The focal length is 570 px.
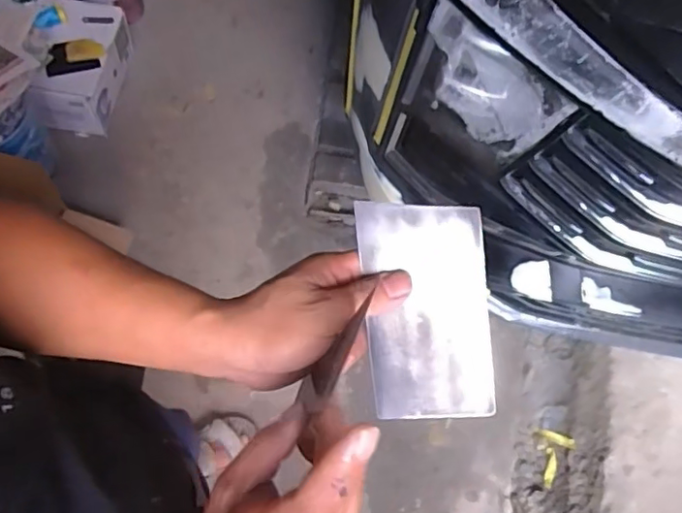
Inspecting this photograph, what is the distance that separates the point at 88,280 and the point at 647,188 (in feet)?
2.352

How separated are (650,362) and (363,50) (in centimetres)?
109.7

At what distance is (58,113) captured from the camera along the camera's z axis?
151.2 centimetres

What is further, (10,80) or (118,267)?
(10,80)

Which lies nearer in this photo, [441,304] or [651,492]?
[441,304]

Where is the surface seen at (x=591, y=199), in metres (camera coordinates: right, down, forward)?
(0.365, -0.083, 0.850)

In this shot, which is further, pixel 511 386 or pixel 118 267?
pixel 511 386

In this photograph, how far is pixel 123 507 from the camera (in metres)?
0.317

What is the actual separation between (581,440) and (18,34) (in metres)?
1.721

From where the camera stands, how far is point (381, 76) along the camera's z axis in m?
1.040

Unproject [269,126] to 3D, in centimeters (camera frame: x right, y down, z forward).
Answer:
(-20.5, -37.3, 165.2)

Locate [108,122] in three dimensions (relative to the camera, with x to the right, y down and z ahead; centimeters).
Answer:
(-65.8, -37.7, 161.1)

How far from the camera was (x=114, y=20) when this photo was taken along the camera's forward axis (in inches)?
61.75

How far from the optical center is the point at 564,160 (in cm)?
83.5

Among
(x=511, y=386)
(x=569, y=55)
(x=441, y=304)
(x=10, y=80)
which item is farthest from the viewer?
(x=511, y=386)

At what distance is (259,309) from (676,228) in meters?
0.706

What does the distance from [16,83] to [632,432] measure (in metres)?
1.625

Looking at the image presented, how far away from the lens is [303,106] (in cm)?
166.7

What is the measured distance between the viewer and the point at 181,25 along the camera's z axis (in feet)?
5.899

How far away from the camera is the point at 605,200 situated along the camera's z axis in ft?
2.749

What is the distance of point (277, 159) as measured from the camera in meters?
1.619

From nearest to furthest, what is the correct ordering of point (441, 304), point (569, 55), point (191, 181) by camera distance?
point (441, 304) → point (569, 55) → point (191, 181)

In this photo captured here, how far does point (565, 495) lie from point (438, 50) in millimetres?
1208
